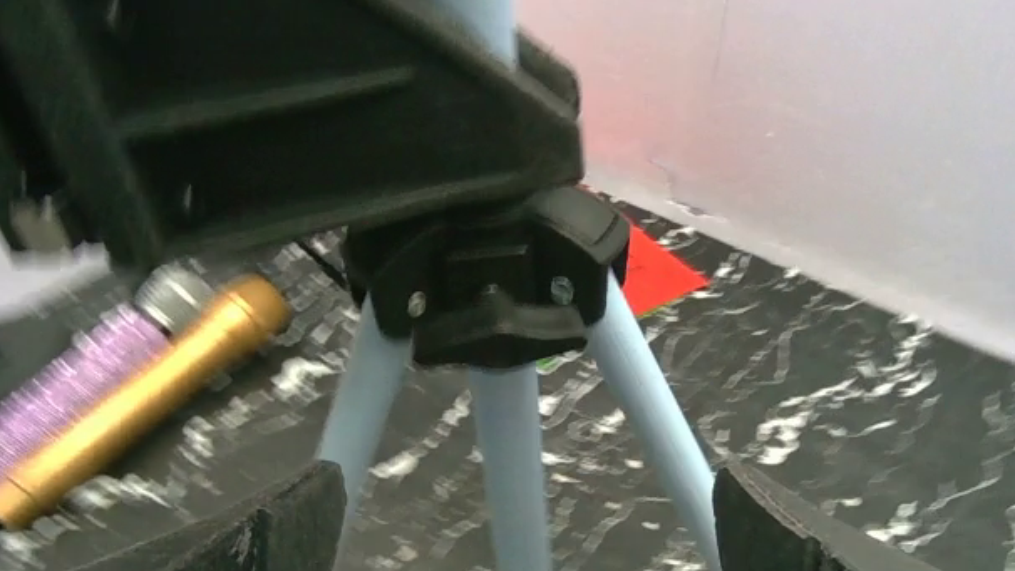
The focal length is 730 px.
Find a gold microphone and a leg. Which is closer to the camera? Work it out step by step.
Gold microphone: at (245, 317), depth ≈ 53.4 cm
Leg: at (511, 514), depth ≈ 23.7 cm
Compare the depths: 23.7 < 53.4
Closer: leg
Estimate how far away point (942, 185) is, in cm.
52.5
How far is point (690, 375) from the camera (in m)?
0.529
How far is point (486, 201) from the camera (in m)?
0.146
